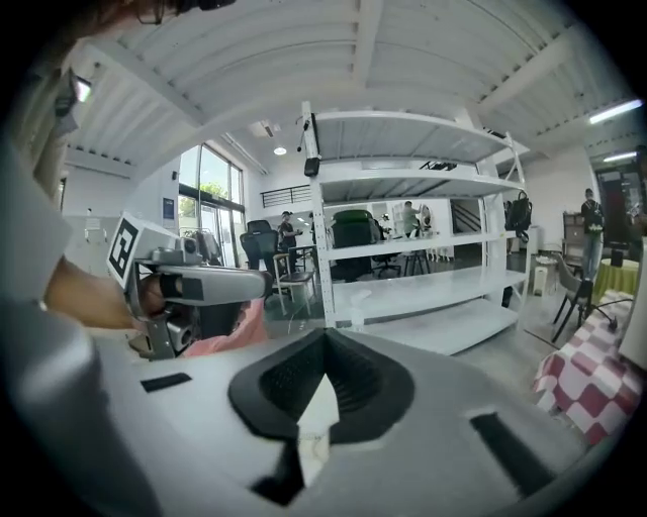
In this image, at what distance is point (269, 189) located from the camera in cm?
757.9

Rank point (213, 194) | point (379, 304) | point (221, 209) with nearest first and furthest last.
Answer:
point (379, 304) → point (213, 194) → point (221, 209)

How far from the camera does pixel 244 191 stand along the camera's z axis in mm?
6524

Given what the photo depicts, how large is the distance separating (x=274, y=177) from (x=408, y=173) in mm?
8219

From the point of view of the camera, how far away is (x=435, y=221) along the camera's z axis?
3678 millimetres

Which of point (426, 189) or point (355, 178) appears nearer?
point (355, 178)

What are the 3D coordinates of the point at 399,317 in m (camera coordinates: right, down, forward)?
(0.835, 0.708, 1.505)

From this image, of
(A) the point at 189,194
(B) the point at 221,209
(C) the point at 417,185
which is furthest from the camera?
(B) the point at 221,209

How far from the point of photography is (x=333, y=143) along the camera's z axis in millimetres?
1118

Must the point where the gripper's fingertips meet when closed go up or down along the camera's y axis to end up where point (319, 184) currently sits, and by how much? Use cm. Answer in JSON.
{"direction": "up", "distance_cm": 44.9}

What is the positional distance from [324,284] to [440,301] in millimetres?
799

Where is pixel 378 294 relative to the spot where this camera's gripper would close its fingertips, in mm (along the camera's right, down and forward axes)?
(423, 259, 998)

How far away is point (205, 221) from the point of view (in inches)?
165.46

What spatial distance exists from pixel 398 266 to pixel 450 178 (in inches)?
99.41

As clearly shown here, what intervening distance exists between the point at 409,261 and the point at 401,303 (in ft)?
7.195

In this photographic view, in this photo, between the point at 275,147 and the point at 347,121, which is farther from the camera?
the point at 275,147

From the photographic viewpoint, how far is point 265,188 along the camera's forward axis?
7.582 metres

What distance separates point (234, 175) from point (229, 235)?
9.816 feet

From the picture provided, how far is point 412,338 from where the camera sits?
1.130 meters

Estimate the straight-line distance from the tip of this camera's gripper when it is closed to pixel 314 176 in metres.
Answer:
0.856

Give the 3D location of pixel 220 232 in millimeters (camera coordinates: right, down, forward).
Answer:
(-3783, -769, 4911)

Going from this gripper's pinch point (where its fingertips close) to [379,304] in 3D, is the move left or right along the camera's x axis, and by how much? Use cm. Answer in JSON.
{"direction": "right", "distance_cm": 36.9}

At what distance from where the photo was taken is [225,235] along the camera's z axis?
5.192 meters

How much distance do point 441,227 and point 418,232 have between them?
1.939 meters

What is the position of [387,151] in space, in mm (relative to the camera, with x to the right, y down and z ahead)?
(627, -1008, 1273)

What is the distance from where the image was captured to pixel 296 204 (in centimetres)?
761.0

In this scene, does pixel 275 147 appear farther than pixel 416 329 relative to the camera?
Yes
